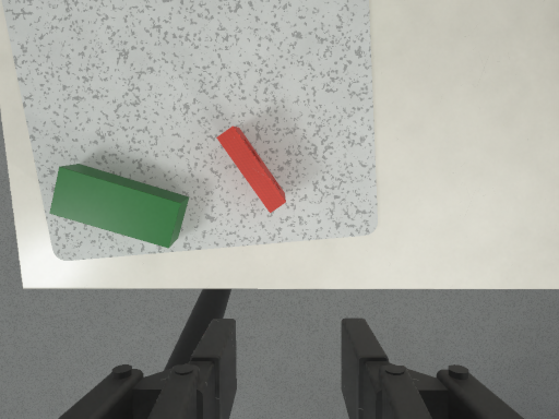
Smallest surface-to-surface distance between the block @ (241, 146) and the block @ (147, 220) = 7.6 centimetres
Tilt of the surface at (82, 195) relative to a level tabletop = 0 degrees
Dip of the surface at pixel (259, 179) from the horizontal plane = 0 degrees
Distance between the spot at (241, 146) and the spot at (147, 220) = 13.5 centimetres
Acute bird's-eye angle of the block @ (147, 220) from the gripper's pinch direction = 18 degrees
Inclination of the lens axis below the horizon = 79 degrees
